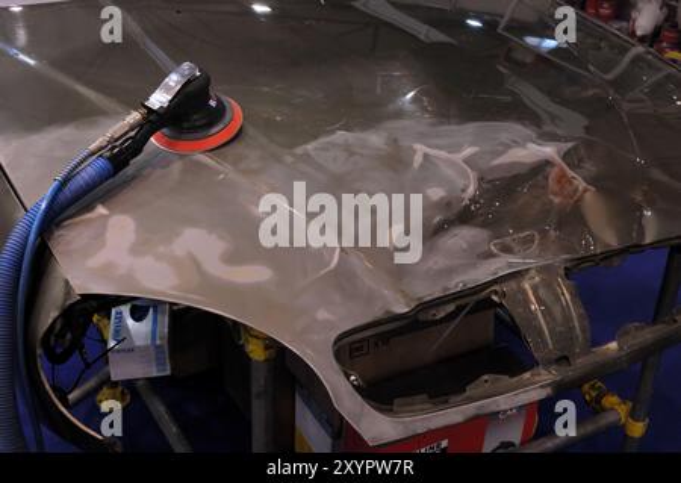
[INFO] farther from viewpoint the orbital sander at pixel (192, 112) vs the metal tube leg at pixel (162, 418): The metal tube leg
[INFO] the metal bracket at pixel (548, 314) distance to camera: 5.9 ft
[INFO] camera depth of the air hose at pixel (24, 285): 5.5 ft
[INFO] depth at the red sanding pad at pixel (208, 140): 6.2 ft
[INFO] the spot at pixel (560, 318) range from camera: 6.0 ft
[INFO] depth of the spot at pixel (475, 252): 6.0 ft
[INFO] depth of the spot at pixel (74, 91): 6.7 ft
